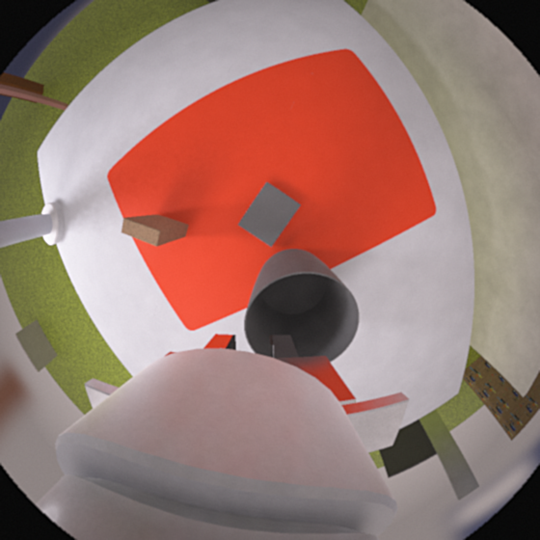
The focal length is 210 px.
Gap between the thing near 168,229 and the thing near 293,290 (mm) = 110
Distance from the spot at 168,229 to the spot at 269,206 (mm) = 121
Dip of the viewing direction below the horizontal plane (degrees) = 74
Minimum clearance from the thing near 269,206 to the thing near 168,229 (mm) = 70
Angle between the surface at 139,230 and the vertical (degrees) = 90
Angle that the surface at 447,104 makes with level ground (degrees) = 90
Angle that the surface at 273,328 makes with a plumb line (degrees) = 2
